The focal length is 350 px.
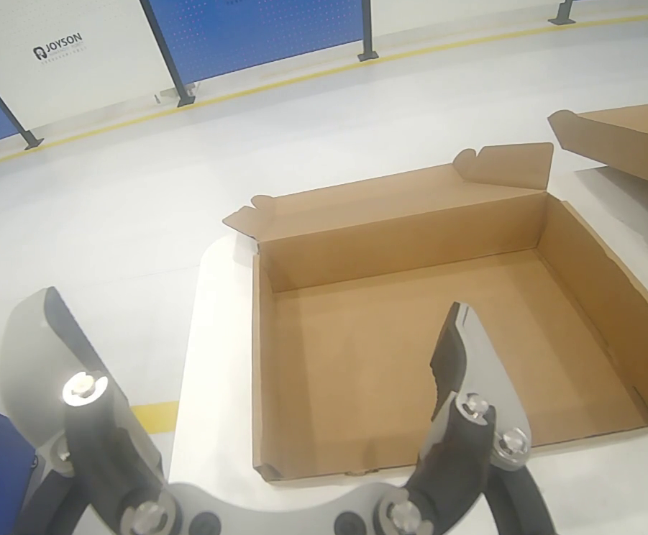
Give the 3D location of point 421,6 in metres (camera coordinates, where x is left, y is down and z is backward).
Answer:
(-0.729, -1.948, -2.700)

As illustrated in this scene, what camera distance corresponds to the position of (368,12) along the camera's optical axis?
2668 mm

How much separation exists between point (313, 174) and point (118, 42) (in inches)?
84.77

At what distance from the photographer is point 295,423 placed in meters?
0.309

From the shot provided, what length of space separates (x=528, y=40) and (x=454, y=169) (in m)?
2.885

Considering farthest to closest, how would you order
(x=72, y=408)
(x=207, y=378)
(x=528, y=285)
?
1. (x=528, y=285)
2. (x=207, y=378)
3. (x=72, y=408)

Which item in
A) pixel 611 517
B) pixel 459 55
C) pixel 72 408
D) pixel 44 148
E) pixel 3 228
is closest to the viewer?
pixel 72 408

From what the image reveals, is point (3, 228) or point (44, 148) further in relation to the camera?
point (44, 148)

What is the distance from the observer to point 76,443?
0.223ft

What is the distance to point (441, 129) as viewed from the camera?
6.600 feet

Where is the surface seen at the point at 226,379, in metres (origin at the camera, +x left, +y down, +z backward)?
(0.101, 0.116, -0.344)

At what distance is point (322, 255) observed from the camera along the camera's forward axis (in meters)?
0.396

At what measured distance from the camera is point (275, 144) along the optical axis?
2.200 metres

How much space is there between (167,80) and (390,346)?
3380mm

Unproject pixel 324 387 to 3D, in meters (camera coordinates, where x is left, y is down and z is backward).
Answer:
(-0.001, 0.116, -0.331)

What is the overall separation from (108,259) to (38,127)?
2428 mm

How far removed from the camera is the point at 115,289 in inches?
61.21

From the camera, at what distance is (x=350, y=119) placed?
2262mm

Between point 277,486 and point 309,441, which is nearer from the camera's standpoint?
point 277,486

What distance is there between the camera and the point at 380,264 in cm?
40.7

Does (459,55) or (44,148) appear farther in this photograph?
(44,148)

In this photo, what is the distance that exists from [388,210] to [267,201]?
26.6cm

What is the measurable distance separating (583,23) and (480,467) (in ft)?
12.901
